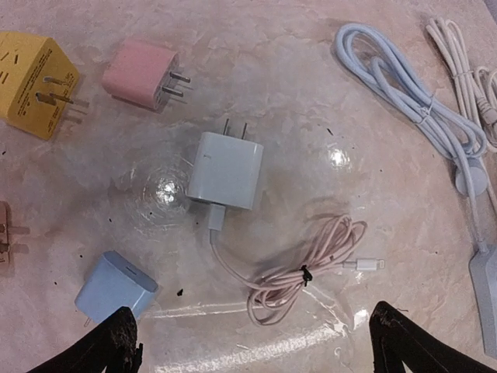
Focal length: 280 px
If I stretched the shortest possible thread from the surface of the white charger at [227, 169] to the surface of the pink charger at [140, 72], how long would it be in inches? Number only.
1.4
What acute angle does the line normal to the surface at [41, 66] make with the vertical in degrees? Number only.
90
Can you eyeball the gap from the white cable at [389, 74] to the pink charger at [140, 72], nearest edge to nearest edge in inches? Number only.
4.9
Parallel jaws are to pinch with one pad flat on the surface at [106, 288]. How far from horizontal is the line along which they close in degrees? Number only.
89
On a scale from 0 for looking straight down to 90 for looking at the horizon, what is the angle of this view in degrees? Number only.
11
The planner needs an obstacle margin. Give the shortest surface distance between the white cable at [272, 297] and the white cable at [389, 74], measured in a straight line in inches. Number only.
3.6
